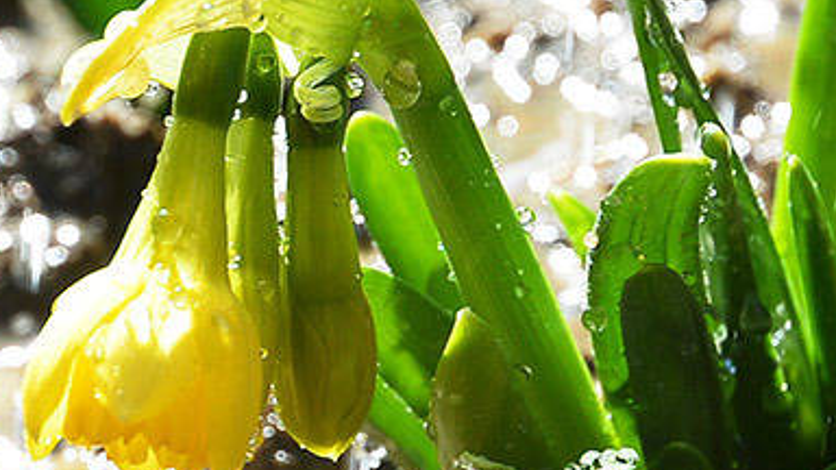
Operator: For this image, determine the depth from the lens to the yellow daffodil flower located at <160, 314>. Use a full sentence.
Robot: From where the picture was taken, the yellow daffodil flower located at <160, 314> is about 0.322 m away.
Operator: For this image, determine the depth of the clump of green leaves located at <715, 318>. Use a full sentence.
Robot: From where the picture was taken, the clump of green leaves located at <715, 318> is about 0.371 m away.
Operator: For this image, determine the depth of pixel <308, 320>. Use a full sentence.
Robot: From where the picture was taken, pixel <308, 320> is about 0.333 m away.
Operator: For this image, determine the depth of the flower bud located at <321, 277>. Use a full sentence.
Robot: From where the picture was taken, the flower bud located at <321, 277> is about 0.332 m away.
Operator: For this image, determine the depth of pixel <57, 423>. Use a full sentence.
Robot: From where the picture was taken, pixel <57, 423> is about 0.322 m away.
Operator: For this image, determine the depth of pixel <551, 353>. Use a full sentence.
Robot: From where the picture was taken, pixel <551, 353> is about 0.369 m away.
